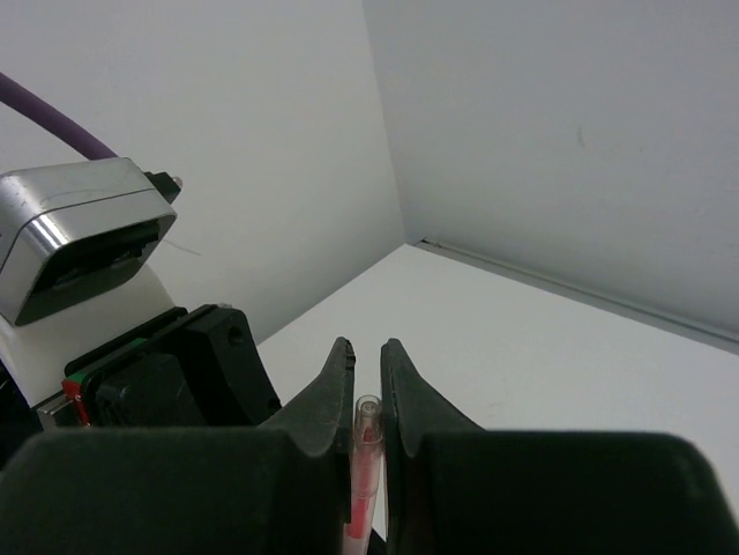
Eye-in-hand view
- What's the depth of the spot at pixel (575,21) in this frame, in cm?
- Roughly 54.0cm from the viewpoint.
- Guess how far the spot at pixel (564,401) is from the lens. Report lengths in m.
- Somewhere near 0.503m.
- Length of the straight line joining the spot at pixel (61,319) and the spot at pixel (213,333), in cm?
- approx 4.5cm
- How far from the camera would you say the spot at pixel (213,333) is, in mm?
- Estimated at 160mm.
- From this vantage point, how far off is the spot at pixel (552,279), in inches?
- 29.3in, roughly.
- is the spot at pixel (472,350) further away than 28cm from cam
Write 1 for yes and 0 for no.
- 1
